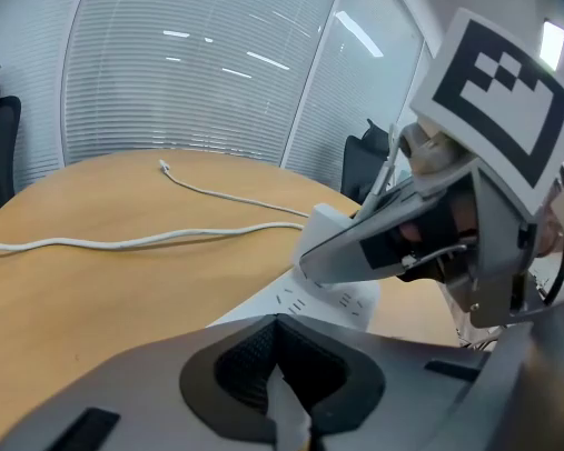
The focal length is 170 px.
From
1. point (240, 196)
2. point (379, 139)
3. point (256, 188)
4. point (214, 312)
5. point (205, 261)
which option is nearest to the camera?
point (214, 312)

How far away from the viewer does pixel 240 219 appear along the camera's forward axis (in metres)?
0.260

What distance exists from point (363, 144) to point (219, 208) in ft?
3.283

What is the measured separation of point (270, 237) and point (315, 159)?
3.149ft

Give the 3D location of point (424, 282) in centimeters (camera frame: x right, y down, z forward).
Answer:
(28.4, 11.0, 26.7)

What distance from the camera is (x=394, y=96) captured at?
1057mm

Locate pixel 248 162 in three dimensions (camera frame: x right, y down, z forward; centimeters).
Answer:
(-14.1, -27.0, 68.6)

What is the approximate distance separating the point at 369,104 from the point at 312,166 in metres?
0.658

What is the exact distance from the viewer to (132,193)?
0.229m

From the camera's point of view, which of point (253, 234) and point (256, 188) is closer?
point (253, 234)

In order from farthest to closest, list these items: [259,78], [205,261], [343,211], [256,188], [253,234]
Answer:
[259,78], [343,211], [256,188], [253,234], [205,261]

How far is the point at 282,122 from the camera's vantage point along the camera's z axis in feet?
2.647

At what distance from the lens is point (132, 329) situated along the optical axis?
0.266ft

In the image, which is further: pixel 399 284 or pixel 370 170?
pixel 370 170

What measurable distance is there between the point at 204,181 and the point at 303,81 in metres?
0.792

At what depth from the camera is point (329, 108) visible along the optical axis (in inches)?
34.56

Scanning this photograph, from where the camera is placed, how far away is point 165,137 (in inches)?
22.44

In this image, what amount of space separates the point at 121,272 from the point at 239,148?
0.791 m

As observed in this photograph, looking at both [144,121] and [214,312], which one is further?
[144,121]

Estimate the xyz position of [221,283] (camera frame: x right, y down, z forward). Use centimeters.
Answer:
(-5.6, 5.5, 14.6)

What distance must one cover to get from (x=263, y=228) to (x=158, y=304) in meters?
0.174

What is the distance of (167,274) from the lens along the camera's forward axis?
0.432 ft

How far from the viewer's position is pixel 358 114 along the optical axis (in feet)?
3.312
